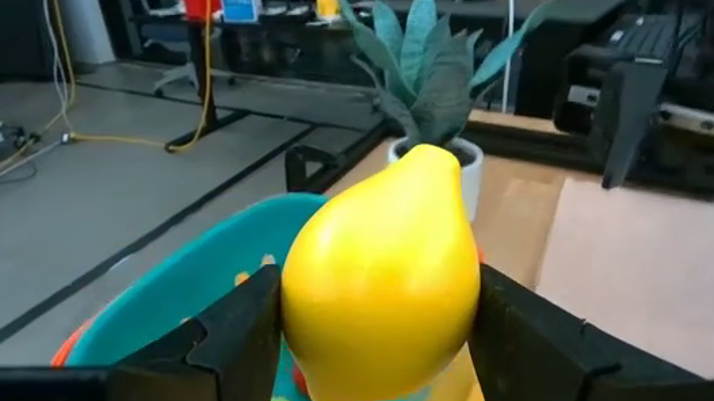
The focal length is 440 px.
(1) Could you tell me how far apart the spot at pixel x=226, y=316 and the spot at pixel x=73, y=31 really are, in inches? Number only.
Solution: 189.9
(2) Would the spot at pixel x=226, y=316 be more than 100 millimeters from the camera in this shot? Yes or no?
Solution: No
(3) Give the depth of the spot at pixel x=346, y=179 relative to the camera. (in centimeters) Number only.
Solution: 55.7
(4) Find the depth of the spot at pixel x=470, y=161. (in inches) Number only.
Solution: 18.0
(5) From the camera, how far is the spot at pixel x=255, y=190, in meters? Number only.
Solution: 2.244
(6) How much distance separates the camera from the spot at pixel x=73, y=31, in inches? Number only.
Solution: 151.9
